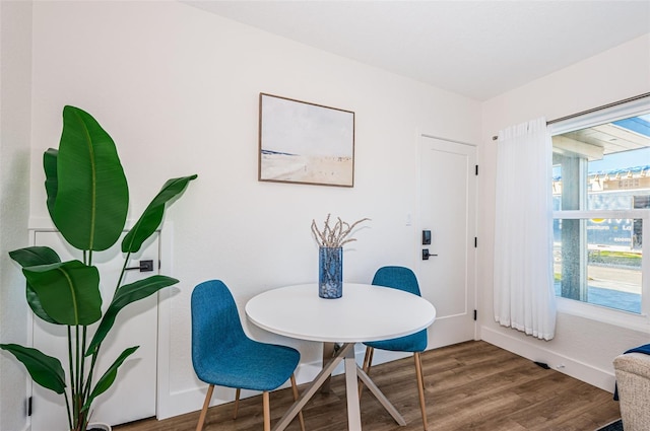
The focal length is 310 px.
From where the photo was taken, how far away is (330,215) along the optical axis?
8.32ft

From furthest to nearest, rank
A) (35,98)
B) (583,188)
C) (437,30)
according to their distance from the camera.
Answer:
1. (583,188)
2. (437,30)
3. (35,98)

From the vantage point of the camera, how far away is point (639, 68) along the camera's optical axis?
2262 mm

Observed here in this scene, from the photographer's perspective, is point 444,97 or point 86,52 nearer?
point 86,52

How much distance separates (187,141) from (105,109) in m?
0.48

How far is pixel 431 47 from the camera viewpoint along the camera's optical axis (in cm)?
244

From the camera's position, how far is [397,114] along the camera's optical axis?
9.55ft

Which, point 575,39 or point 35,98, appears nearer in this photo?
point 35,98

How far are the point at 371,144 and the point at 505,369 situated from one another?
7.59ft

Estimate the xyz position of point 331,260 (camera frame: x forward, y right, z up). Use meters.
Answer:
(1.94, 0.04, -0.28)

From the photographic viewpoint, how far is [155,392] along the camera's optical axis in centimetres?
195

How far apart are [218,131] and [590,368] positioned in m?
3.43

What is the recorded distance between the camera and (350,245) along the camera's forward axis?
266cm

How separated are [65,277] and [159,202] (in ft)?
1.72

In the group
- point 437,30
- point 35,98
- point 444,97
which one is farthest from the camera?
point 444,97

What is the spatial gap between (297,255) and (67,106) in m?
1.61

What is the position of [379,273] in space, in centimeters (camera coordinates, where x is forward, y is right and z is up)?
(254, 45, -48)

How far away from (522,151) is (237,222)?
2722 millimetres

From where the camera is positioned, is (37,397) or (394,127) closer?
(37,397)

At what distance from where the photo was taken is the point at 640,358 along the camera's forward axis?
1.38m

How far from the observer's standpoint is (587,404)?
2189mm

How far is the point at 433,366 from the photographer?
272cm

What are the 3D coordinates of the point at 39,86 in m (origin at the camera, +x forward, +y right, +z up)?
(1.71, -1.59, 0.72)
